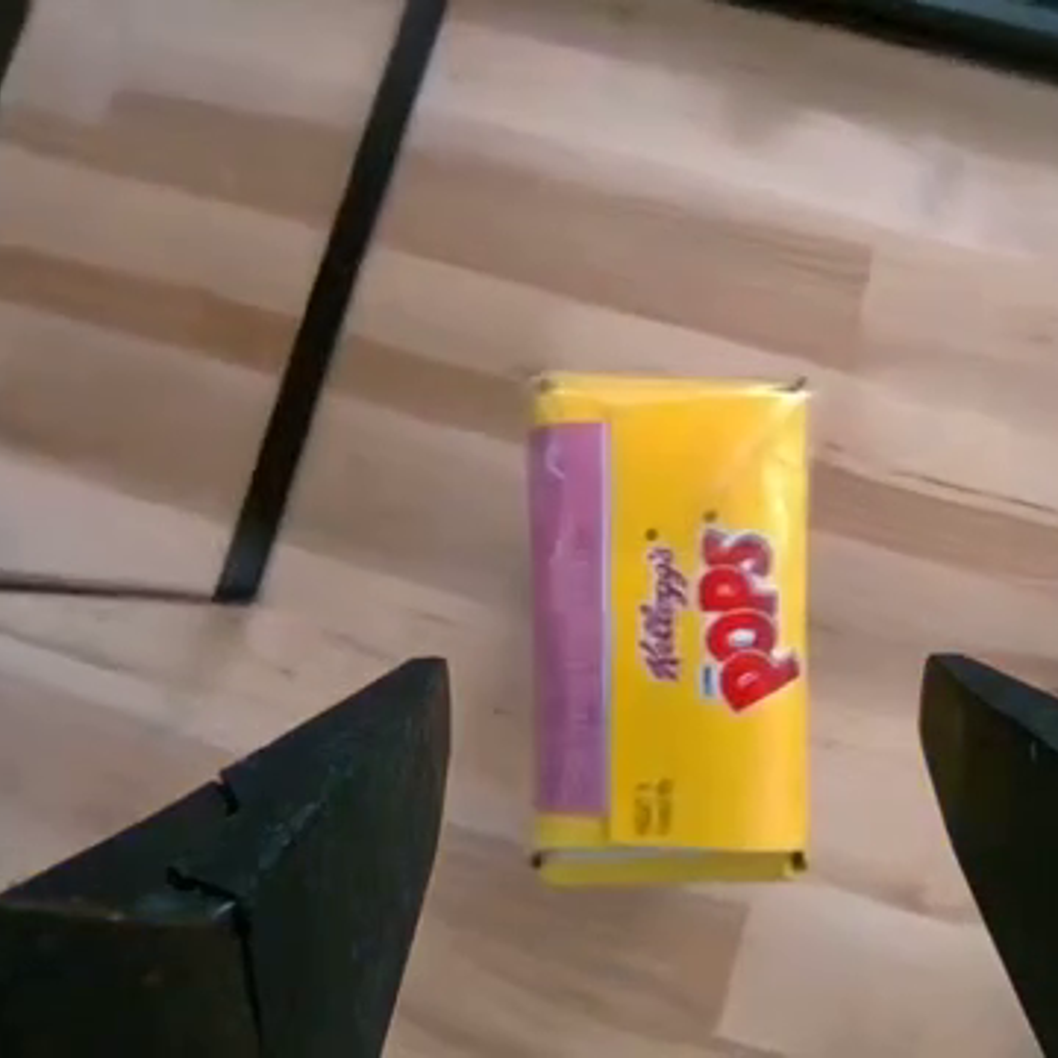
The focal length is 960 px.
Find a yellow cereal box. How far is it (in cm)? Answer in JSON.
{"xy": [668, 456], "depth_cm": 12.8}
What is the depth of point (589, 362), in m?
0.266
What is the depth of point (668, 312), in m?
0.267
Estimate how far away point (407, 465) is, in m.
0.264
